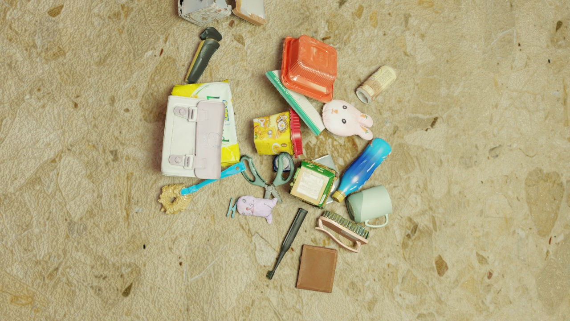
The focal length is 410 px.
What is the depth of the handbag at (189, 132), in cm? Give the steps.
Edges: (192, 98), (192, 177)
True size parallel to the image plane ≈ 19.7 cm
Size in the image = 177 - 98 = 79 px
Depth = focal length * true size / size in the image = 410 * 19.7 / 79 = 102.2 cm
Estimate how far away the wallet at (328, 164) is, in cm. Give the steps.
Edges: (319, 157), (333, 201)
True size parallel to the image plane ≈ 13.0 cm
Size in the image = sqrt((333 - 319)^2 + (201 - 157)^2) = 46 px
Depth = focal length * true size / size in the image = 410 * 13.0 / 46 = 115.9 cm
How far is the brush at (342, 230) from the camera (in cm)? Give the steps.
Edges: (317, 219), (366, 243)
True size parallel to the image plane ≈ 15.2 cm
Size in the image = sqrt((366 - 317)^2 + (243 - 219)^2) = 55 px
Depth = focal length * true size / size in the image = 410 * 15.2 / 55 = 113.3 cm
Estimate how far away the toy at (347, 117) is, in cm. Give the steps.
Edges: (321, 114), (373, 122)
True size parallel to the image plane ≈ 14.8 cm
Size in the image = sqrt((373 - 321)^2 + (122 - 114)^2) = 53 px
Depth = focal length * true size / size in the image = 410 * 14.8 / 53 = 114.5 cm
